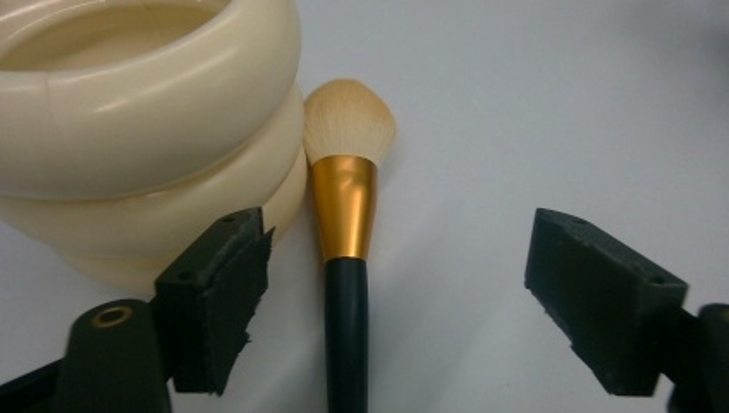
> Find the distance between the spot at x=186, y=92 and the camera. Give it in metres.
I'd estimate 0.081 m.
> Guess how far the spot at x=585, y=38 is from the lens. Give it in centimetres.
27.9 cm or so.
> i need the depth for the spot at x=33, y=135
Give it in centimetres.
It's 7.3 cm away.
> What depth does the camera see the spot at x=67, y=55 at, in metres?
Around 0.137 m.
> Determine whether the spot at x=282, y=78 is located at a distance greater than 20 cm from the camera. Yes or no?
No.
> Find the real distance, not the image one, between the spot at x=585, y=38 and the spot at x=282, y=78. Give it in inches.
About 10.9 in apart.
